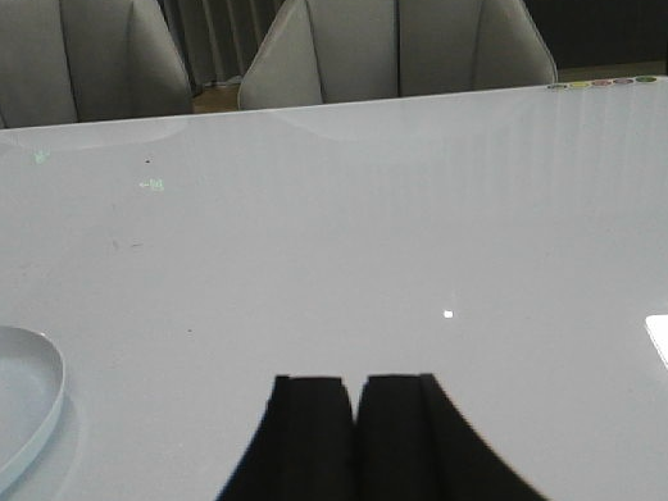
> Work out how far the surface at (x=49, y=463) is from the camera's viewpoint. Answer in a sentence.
In this image, the depth of the surface at (x=49, y=463) is roughly 35.0 cm.
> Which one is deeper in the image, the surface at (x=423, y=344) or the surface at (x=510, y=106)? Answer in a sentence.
Of the pair the surface at (x=510, y=106) and the surface at (x=423, y=344), the one farther out is the surface at (x=510, y=106).
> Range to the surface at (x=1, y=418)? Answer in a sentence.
Relative to the camera, the surface at (x=1, y=418) sits at a depth of 38.6 cm.
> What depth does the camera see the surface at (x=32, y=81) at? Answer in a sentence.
The surface at (x=32, y=81) lies at roughly 119.3 cm from the camera.
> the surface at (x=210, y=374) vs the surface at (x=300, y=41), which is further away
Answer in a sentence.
Checking the surface at (x=210, y=374) against the surface at (x=300, y=41), the farther from the camera turns out to be the surface at (x=300, y=41).
